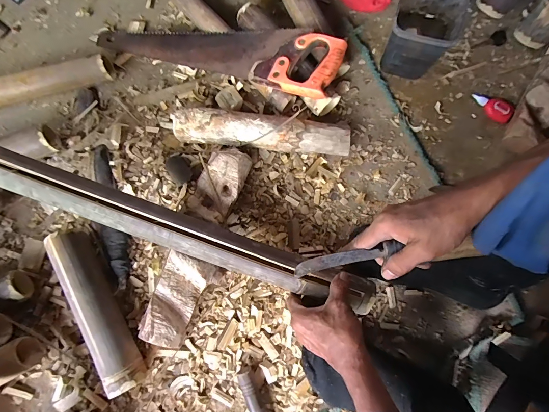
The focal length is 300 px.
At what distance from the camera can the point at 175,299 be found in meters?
0.481

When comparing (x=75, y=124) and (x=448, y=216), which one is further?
(x=75, y=124)

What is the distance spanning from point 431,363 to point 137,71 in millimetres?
769

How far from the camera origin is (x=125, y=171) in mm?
570

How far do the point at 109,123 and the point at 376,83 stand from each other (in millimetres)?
534

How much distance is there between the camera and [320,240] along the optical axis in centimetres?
54.5

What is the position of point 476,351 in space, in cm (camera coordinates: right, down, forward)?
(32.5, 23.4, 48.8)

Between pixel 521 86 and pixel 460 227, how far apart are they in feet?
1.609

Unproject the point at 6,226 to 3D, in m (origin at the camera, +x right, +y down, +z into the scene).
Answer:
(-0.485, 0.036, 0.549)

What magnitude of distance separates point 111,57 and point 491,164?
2.561 feet

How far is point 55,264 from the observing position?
0.477 meters

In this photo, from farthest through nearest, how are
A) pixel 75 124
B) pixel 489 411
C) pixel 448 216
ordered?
pixel 75 124, pixel 489 411, pixel 448 216

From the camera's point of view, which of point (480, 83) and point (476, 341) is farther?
point (480, 83)

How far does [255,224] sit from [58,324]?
0.369 metres

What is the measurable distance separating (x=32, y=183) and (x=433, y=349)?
66.1 cm

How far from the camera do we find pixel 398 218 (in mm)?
351

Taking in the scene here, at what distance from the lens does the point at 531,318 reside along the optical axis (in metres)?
0.506

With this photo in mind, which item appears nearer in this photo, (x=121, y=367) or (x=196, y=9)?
(x=121, y=367)

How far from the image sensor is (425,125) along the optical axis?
598 millimetres

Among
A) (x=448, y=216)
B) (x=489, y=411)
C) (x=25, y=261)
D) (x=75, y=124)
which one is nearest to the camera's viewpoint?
(x=448, y=216)

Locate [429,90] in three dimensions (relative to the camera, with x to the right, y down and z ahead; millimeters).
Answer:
(316, -236, 621)

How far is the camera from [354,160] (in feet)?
1.903

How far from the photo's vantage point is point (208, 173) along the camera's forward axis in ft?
1.709
